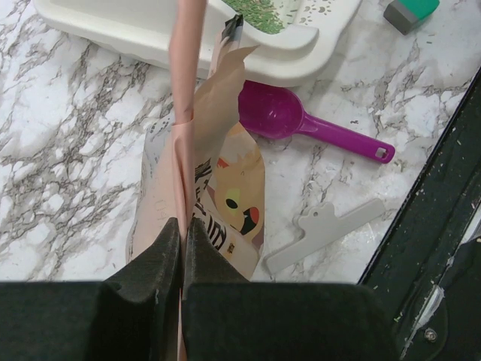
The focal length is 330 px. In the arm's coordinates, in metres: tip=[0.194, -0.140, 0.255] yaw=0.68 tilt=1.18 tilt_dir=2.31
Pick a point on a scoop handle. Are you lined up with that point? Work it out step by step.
Scoop handle: at (368, 147)
Going straight down, the gripper lands at: (186, 225)
Error right in the picture ≈ 0.170 m
Error up in the picture ≈ 0.122 m
Picture right, in the arm's axes = (cos(yaw), sin(yaw)) = (cos(0.68), sin(0.68)) = (0.778, 0.629)
Picture up, in the arm's axes = (-sin(yaw), cos(yaw)) = (-0.629, 0.778)
Move = error right · picture right + error up · picture up = 0.170 · (0.778, 0.629) + 0.122 · (-0.629, 0.778) = (0.056, 0.202) m
New position = tip + move = (0.194, -0.140) + (0.056, 0.202) = (0.250, 0.062) m
Distance to move = √(0.056² + 0.202²) = 0.210 m
Lined up (within 0.02 m)? 0.210 ≥ 0.02, so no
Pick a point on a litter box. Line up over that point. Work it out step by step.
Litter box: at (127, 25)
Going straight down, the gripper lands at: (186, 225)
Error right in the picture ≈ -0.097 m
Error up in the picture ≈ 0.263 m
Picture right, in the arm's axes = (cos(yaw), sin(yaw)) = (cos(0.68), sin(0.68)) = (0.778, 0.629)
Picture up, in the arm's axes = (-sin(yaw), cos(yaw)) = (-0.629, 0.778)
Move = error right · picture right + error up · picture up = -0.097 · (0.778, 0.629) + 0.263 · (-0.629, 0.778) = (-0.241, 0.144) m
New position = tip + move = (0.194, -0.140) + (-0.241, 0.144) = (-0.047, 0.004) m
Distance to move = √((-0.241)² + 0.144²) = 0.281 m
Lined up already (within 0.02 m)? 0.281 ≥ 0.02, so no
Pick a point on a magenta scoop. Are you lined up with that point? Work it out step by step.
Magenta scoop: at (273, 116)
Going straight down, the gripper lands at: (186, 225)
Error right in the picture ≈ 0.068 m
Error up in the picture ≈ 0.173 m
Picture right, in the arm's axes = (cos(yaw), sin(yaw)) = (cos(0.68), sin(0.68)) = (0.778, 0.629)
Picture up, in the arm's axes = (-sin(yaw), cos(yaw)) = (-0.629, 0.778)
Move = error right · picture right + error up · picture up = 0.068 · (0.778, 0.629) + 0.173 · (-0.629, 0.778) = (-0.056, 0.177) m
New position = tip + move = (0.194, -0.140) + (-0.056, 0.177) = (0.138, 0.037) m
Distance to move = √((-0.056)² + 0.177²) = 0.186 m
Lined up (within 0.02 m)? 0.186 ≥ 0.02, so no
